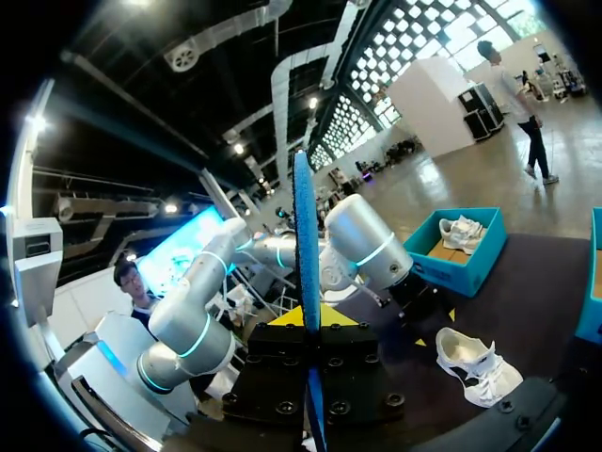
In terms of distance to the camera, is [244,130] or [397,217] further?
[244,130]

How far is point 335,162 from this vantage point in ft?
25.27

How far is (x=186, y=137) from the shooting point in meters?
4.42

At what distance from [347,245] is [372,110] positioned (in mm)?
7757

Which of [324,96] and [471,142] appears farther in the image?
[324,96]

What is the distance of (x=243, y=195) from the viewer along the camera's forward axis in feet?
25.10

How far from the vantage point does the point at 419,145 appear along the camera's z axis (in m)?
5.98

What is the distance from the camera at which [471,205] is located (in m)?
2.05

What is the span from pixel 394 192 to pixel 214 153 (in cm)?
594.2

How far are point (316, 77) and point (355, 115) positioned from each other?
2305mm

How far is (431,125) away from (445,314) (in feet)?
20.14

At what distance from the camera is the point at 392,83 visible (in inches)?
173.35

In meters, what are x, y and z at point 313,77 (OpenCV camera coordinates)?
(-0.021, -5.154, 5.177)

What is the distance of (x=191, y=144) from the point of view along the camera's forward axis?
4782 millimetres

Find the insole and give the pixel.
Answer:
(306, 245)

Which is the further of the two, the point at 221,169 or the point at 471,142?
the point at 221,169

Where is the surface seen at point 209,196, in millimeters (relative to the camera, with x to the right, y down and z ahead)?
(-3914, -1313, 6571)

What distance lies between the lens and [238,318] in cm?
372.9
